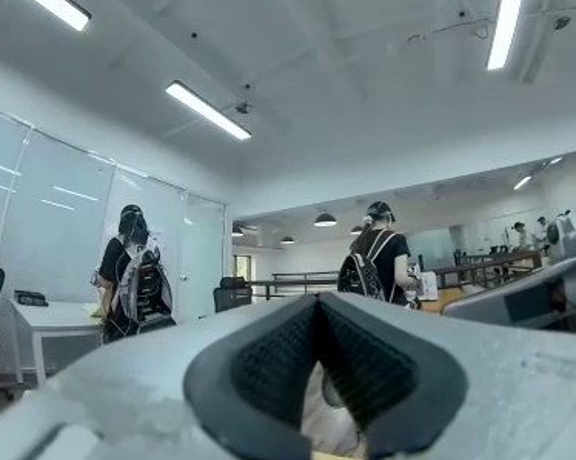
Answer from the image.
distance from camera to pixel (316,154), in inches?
134.2
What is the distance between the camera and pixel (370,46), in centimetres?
209.5
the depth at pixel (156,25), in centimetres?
162.1
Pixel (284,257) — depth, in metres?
5.893
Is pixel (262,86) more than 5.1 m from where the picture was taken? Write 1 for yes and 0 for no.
0
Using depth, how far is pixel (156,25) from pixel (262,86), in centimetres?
158.8
